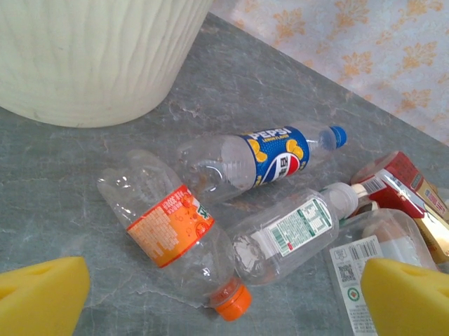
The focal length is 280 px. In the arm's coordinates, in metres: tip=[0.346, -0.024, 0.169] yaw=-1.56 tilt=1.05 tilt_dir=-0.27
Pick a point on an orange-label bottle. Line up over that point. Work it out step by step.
Orange-label bottle: at (168, 227)
Going straight down, the gripper lands at: (140, 304)
Offset right in the image ≈ 0.005 m
Offset up in the image ≈ 0.048 m
Image right, in the arm's axes = (cos(yaw), sin(yaw)) = (cos(-1.56), sin(-1.56)) = (0.011, -1.000)
Image up, in the arm's axes = (-sin(yaw), cos(yaw)) = (1.000, 0.011)
Move = offset right · image right + offset up · image up = 0.005 · (0.011, -1.000) + 0.048 · (1.000, 0.011) = (0.048, -0.004) m
Goal = tip + move = (0.346, -0.024) + (0.048, -0.004) = (0.394, -0.028) m
Distance to move = √(0.048² + (-0.004)²) = 0.048 m
Lined up already (within 0.02 m)? 0.048 ≥ 0.02, so no
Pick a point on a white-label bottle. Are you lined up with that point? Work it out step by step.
White-label bottle: at (295, 227)
Going straight down, the gripper lands at: (140, 304)
Offset right in the image ≈ 0.111 m
Offset up in the image ≈ 0.059 m
Image right, in the arm's axes = (cos(yaw), sin(yaw)) = (cos(-1.56), sin(-1.56)) = (0.011, -1.000)
Image up, in the arm's axes = (-sin(yaw), cos(yaw)) = (1.000, 0.011)
Move = offset right · image right + offset up · image up = 0.111 · (0.011, -1.000) + 0.059 · (1.000, 0.011) = (0.060, -0.110) m
Goal = tip + move = (0.346, -0.024) + (0.060, -0.110) = (0.406, -0.134) m
Distance to move = √(0.060² + (-0.110)²) = 0.125 m
Lined up (within 0.02 m)? 0.125 ≥ 0.02, so no
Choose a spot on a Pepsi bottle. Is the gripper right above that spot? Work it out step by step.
Pepsi bottle: at (270, 157)
Going straight down, the gripper lands at: (140, 304)
Offset right in the image ≈ 0.094 m
Offset up in the image ≈ 0.128 m
Image right, in the arm's axes = (cos(yaw), sin(yaw)) = (cos(-1.56), sin(-1.56)) = (0.011, -1.000)
Image up, in the arm's axes = (-sin(yaw), cos(yaw)) = (1.000, 0.011)
Move = offset right · image right + offset up · image up = 0.094 · (0.011, -1.000) + 0.128 · (1.000, 0.011) = (0.129, -0.093) m
Goal = tip + move = (0.346, -0.024) + (0.129, -0.093) = (0.475, -0.117) m
Distance to move = √(0.129² + (-0.093)²) = 0.159 m
Lined up (within 0.02 m)? 0.159 ≥ 0.02, so no
